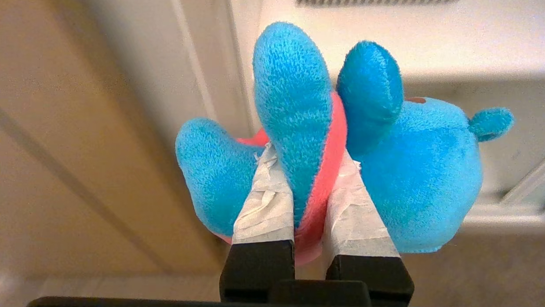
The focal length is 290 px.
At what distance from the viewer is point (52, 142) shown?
41.3cm

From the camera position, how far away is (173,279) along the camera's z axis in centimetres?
84.0

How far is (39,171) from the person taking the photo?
478mm

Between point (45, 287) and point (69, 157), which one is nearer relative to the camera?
point (69, 157)

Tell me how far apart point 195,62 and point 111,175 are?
0.790 feet

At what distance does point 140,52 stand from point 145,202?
0.912ft

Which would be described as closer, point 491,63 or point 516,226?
point 491,63

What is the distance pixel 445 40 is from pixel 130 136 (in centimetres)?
67.8

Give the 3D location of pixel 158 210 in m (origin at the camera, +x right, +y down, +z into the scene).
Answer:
(-0.224, 0.113, 0.564)

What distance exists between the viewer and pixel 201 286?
0.822 metres

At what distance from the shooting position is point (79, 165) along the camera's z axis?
46.9 centimetres

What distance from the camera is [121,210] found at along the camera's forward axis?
0.570 m

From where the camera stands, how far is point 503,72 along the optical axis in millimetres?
567

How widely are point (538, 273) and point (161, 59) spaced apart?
3.529 feet

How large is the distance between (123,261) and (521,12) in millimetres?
1212

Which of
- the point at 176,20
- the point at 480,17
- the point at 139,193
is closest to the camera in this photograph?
the point at 176,20

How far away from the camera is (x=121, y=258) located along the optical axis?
766mm

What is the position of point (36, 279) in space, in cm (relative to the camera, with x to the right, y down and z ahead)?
(-72.9, 38.8, 87.6)

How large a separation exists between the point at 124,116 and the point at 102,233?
1.274 ft

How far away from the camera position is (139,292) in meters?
0.821

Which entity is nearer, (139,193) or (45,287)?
(139,193)

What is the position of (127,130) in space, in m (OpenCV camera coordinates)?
(-0.209, -0.033, 0.413)

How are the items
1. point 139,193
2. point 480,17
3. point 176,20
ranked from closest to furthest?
point 176,20 → point 139,193 → point 480,17
